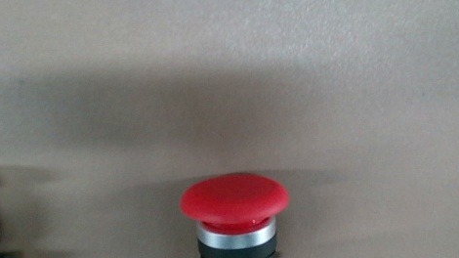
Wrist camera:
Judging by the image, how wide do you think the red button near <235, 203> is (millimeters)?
37 mm
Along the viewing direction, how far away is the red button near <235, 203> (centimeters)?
13 cm
